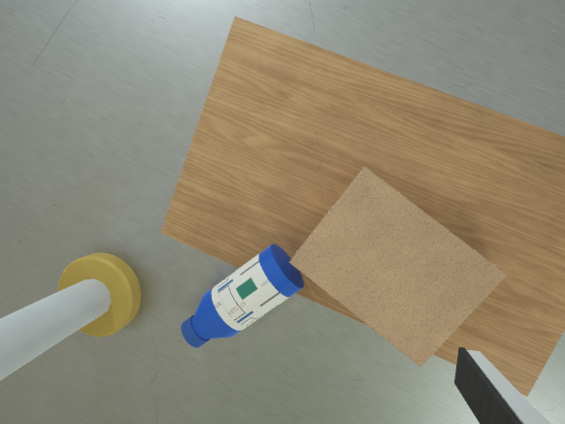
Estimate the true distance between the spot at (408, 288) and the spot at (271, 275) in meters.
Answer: About 0.12 meters
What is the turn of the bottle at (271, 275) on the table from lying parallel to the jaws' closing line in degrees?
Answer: About 39°
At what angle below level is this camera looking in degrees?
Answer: About 78°
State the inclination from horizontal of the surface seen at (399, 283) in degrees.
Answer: About 0°
